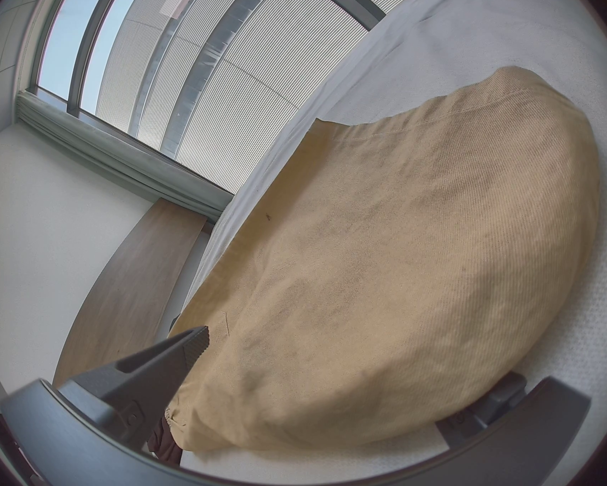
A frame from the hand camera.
Query: the depth at the spot at 209,180? In cm, please. Roughly is fine.
Result: 113 cm.
Query: What depth does the camera see the spot at 290,69 at? In cm, please. Roughly is fine.
Result: 73 cm.
Query: Give me the range from the camera to the spot at 179,349. In cm, please. Roughly is fine.
Result: 6 cm.
Query: Which is nearer in depth, the spot at 372,94 or the spot at 209,164?
Result: The spot at 372,94.
Query: What's the distance from my viewpoint to the spot at 130,315? In cm, please. Roughly is fine.
Result: 62 cm.
Query: Need depth of the spot at 420,133 from the camera. In cm, please. Roughly is fine.
Result: 9 cm.
